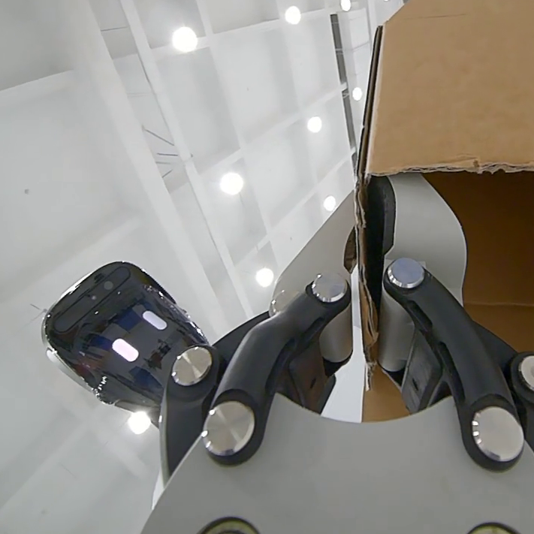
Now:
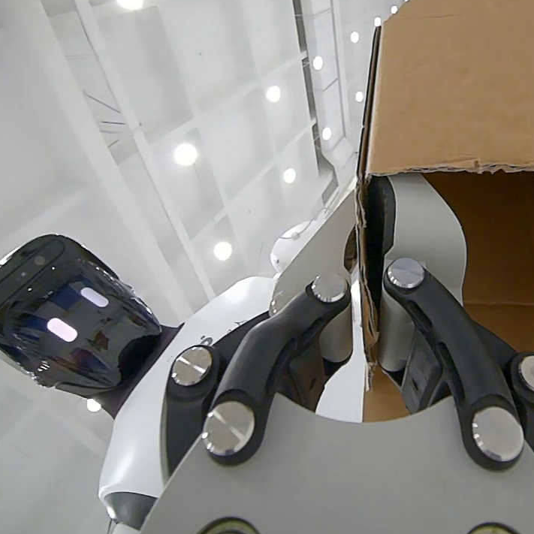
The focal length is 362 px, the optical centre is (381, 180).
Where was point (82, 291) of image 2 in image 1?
[144, 314]
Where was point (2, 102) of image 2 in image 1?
[70, 136]
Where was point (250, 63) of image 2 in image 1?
[293, 96]
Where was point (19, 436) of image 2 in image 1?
[67, 455]
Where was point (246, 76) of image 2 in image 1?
[289, 109]
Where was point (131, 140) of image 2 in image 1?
[182, 170]
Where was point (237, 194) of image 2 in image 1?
[279, 222]
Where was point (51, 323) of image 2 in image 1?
[116, 343]
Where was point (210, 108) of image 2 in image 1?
[255, 139]
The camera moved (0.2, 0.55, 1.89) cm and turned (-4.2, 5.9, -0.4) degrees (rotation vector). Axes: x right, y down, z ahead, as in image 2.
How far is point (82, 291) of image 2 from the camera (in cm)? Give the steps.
Match in image 1: (144, 314)
Lens distortion: too large to triangulate
Depth ≈ 43.7 cm
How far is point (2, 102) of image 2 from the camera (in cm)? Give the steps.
Match in image 1: (70, 136)
Lens distortion: too large to triangulate
Depth ≈ 241.2 cm
